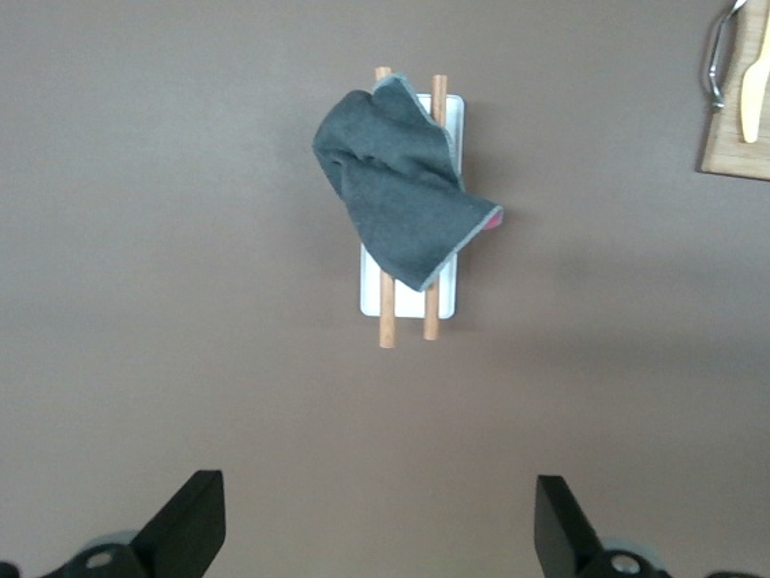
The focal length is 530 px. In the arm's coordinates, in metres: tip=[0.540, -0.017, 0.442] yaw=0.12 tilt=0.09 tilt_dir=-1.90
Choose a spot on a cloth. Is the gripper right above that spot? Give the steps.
Cloth: at (381, 150)
Where the gripper would land: (421, 296)
Error right in the image ≈ -0.026 m
Error up in the image ≈ 0.142 m
Image right, in the arm's axes = (cos(yaw), sin(yaw)) = (cos(0.12), sin(0.12)) = (0.993, 0.120)
Image up, in the arm's axes = (-sin(yaw), cos(yaw)) = (-0.120, 0.993)
Move = error right × image right + error up × image up = -0.026 × (0.993, 0.120) + 0.142 × (-0.120, 0.993) = (-0.043, 0.138) m
Target = tip + move = (0.540, -0.017) + (-0.043, 0.138) = (0.497, 0.121) m
Distance to move = √((-0.043)² + 0.138²) = 0.145 m
Lined up (within 0.02 m)? 0.145 ≥ 0.02, so no
